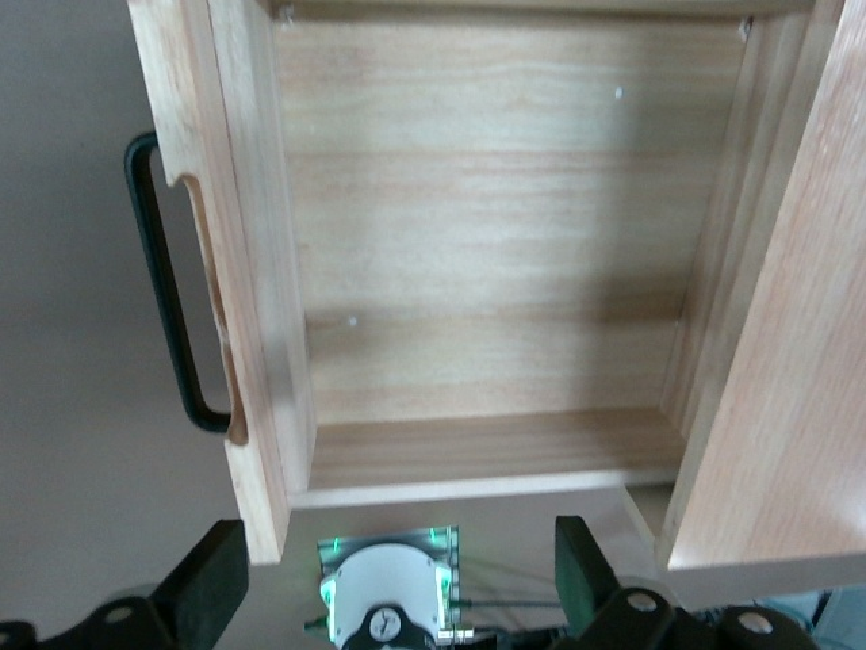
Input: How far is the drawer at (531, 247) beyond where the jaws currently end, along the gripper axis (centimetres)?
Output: about 18.5 centimetres
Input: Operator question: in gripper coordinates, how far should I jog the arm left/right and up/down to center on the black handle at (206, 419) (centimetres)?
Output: left 12.1 centimetres, down 2.1 centimetres
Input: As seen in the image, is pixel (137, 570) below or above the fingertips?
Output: below
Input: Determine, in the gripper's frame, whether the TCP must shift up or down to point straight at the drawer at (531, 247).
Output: up
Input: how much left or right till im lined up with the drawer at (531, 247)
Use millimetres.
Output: right 73 millimetres
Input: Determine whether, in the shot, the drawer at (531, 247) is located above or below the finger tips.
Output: above
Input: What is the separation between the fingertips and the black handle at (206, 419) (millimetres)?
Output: about 186 millimetres
